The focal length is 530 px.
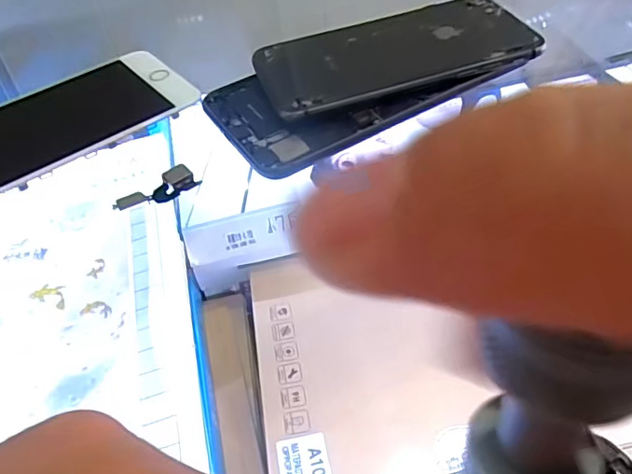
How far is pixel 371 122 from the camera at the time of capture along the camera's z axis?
24.2cm

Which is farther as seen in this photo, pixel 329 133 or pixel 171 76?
pixel 171 76

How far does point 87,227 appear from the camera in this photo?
1.192 feet

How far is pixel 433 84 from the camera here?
251mm

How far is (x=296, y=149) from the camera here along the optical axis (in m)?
0.233

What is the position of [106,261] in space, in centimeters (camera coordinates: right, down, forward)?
(-13.5, 1.6, 34.0)

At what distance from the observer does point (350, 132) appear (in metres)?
0.239

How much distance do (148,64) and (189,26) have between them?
436 mm

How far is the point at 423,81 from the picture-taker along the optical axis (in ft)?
0.825

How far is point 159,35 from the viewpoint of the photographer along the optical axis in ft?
2.202

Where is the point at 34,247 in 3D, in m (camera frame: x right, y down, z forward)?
(-0.188, 0.007, 0.352)

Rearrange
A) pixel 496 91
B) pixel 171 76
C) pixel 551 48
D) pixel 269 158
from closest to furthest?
pixel 269 158
pixel 171 76
pixel 496 91
pixel 551 48

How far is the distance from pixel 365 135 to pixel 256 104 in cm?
6.0

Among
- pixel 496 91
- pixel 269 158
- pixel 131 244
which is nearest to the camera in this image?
pixel 269 158

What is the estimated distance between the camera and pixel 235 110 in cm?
25.8

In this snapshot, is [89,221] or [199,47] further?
[199,47]

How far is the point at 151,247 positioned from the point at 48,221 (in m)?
0.082

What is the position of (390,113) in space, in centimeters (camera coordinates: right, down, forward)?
(3.4, -5.7, 24.4)

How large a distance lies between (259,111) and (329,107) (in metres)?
0.038

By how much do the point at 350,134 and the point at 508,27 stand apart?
10.8 centimetres

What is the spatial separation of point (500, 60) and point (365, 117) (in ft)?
0.232

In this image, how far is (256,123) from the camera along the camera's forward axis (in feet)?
0.818

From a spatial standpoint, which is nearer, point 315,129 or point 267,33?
point 315,129
